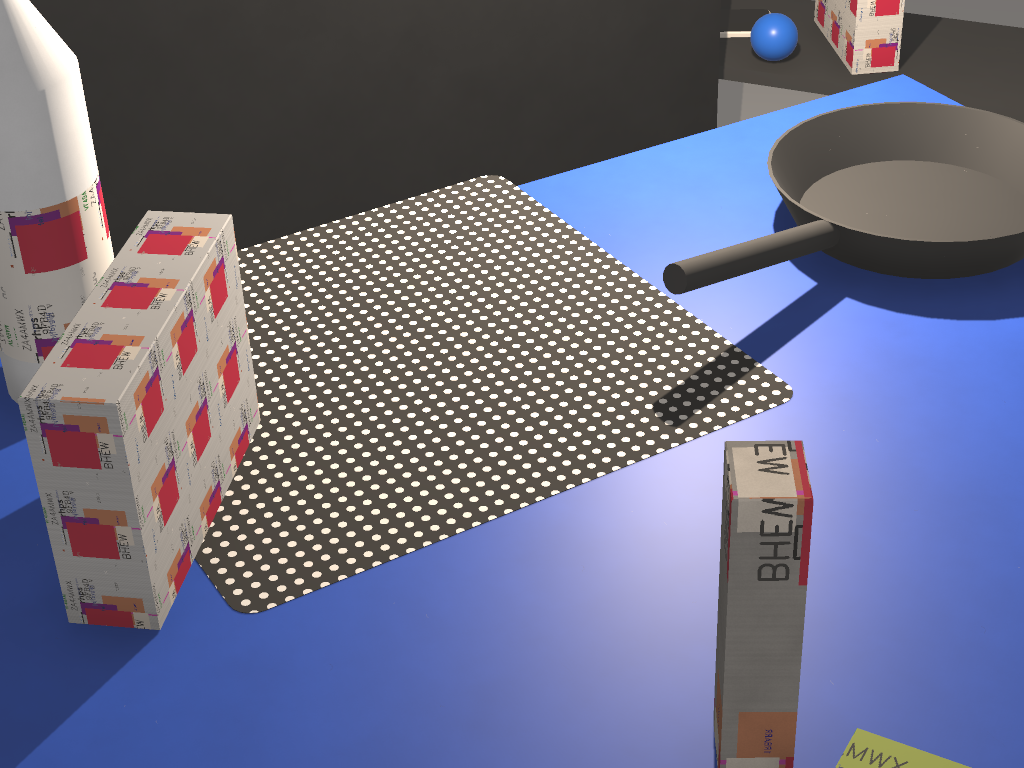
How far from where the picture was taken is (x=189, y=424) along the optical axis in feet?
3.410

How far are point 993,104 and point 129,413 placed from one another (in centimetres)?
133.8

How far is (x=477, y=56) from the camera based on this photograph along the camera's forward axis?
1.747 metres

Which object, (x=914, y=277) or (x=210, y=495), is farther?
(x=914, y=277)

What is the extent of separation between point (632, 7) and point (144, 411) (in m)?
0.995

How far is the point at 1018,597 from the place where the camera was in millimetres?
1010

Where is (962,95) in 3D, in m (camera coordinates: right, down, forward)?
(0.518, -0.332, 2.020)

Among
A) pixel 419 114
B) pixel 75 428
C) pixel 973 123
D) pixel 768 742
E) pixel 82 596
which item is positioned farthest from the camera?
pixel 419 114

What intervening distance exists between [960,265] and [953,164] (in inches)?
7.43

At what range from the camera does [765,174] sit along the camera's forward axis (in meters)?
1.460

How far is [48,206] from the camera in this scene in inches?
44.06

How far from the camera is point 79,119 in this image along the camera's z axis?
1116 mm

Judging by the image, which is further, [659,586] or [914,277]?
[914,277]

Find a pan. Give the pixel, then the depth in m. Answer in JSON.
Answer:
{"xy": [888, 193], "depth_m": 1.416}

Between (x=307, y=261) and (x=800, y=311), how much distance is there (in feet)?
1.250

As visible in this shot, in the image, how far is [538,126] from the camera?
182.5cm

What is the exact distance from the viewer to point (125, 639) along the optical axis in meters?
1.006

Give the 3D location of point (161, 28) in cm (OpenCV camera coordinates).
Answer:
(-31.3, -31.7, 156.8)
